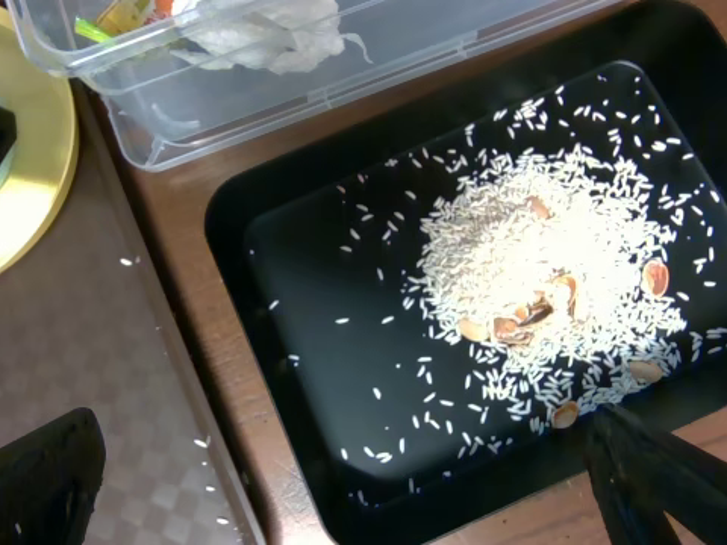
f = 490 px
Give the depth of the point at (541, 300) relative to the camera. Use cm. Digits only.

26.2

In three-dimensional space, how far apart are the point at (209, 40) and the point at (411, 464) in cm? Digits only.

21.9

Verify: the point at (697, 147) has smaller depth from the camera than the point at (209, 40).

no

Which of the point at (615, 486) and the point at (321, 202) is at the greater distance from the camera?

point at (321, 202)

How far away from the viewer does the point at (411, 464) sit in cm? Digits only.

25.0

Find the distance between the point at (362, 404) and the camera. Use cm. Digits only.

25.4

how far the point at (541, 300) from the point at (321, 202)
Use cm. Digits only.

12.8

